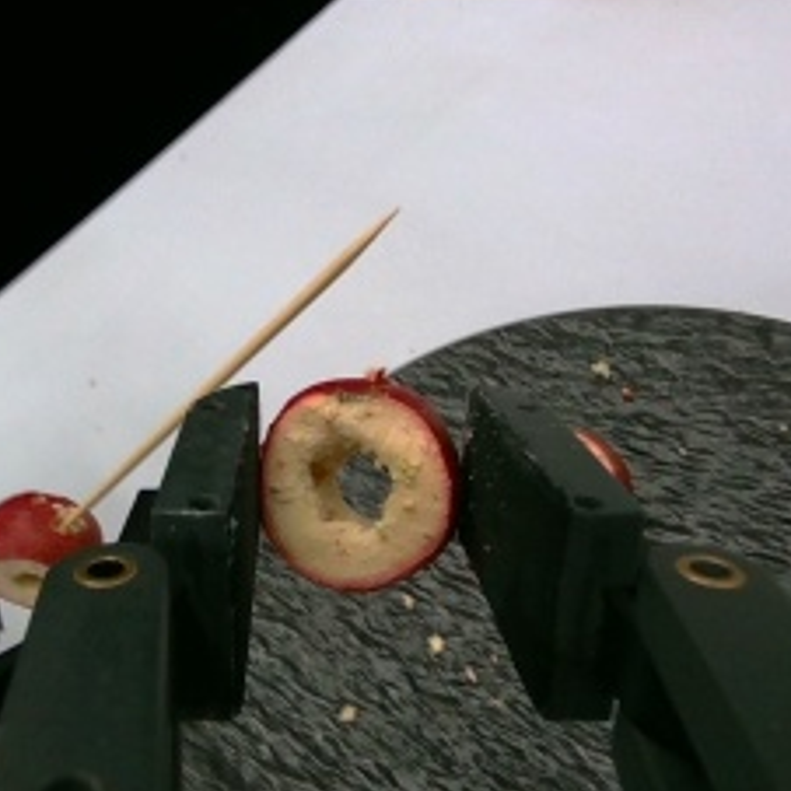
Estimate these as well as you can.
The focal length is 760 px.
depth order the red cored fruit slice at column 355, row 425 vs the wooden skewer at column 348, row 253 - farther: the wooden skewer
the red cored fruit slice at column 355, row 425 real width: 22 mm
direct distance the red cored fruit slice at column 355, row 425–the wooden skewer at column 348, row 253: 268 mm
